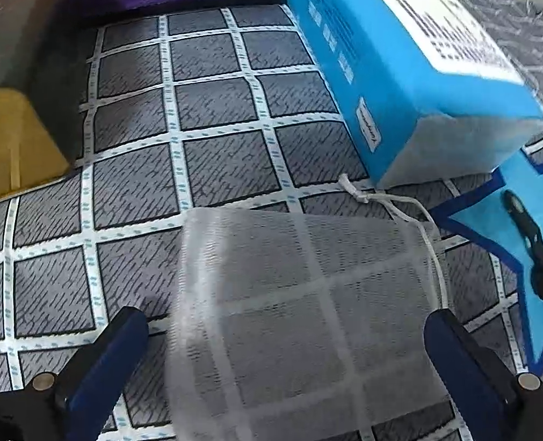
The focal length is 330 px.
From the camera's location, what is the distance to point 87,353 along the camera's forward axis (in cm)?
7.6

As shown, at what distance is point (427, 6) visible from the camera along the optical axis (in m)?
0.12

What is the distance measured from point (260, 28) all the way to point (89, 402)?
0.21 metres

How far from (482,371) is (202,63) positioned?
7.31 inches

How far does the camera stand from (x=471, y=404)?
0.217 ft

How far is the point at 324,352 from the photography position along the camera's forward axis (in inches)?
4.46

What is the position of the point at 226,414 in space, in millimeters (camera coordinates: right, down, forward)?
(-17, 68, 101)

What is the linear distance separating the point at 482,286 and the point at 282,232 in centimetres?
9.7

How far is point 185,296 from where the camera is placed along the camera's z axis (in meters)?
0.12

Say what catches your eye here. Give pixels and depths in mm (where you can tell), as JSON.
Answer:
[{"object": "bed", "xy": [212, 102], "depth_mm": 154}, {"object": "mesh pouch", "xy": [309, 322]}]

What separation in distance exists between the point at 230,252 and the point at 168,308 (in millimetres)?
32

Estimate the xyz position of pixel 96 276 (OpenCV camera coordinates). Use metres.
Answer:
(-0.068, 0.022, 0.115)

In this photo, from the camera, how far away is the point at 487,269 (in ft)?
0.44

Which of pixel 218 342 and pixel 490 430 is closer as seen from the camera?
pixel 490 430

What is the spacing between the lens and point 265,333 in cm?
11.4

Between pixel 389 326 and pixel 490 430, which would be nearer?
pixel 490 430

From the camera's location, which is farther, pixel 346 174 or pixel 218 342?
pixel 346 174

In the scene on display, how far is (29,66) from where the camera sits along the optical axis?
8.6 centimetres
